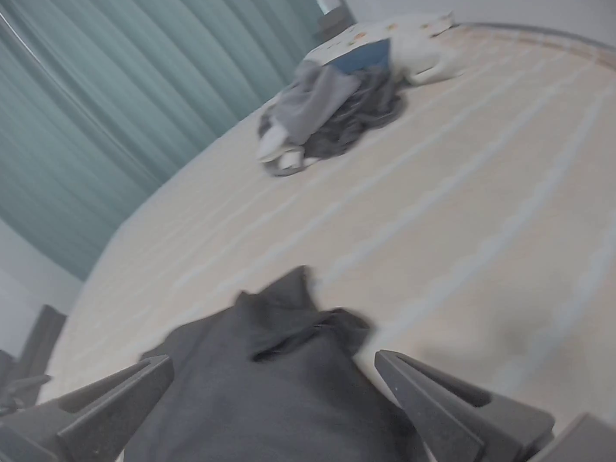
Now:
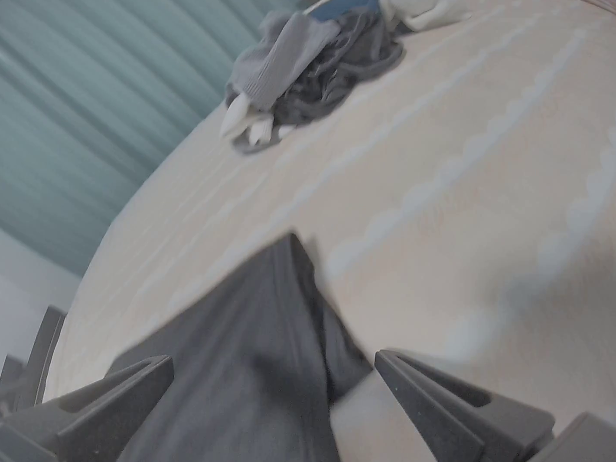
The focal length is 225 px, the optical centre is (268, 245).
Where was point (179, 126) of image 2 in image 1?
[193, 141]
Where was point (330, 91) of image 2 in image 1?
[348, 134]
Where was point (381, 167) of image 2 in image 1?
[384, 194]
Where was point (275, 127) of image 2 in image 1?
[304, 158]
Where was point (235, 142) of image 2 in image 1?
[267, 165]
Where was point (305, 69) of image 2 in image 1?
[332, 115]
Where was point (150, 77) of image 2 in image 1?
[170, 92]
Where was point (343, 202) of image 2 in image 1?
[358, 216]
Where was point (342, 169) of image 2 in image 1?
[357, 194]
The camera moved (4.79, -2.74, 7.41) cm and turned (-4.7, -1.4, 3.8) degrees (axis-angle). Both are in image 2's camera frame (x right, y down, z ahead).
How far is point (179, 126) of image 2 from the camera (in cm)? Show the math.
Same point in image 1: (193, 141)
Lens distortion: too large to triangulate
Depth by eye ~ 136.4 cm
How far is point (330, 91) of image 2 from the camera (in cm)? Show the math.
Same point in image 1: (348, 134)
Lens distortion: too large to triangulate
Depth by eye ~ 22.6 cm
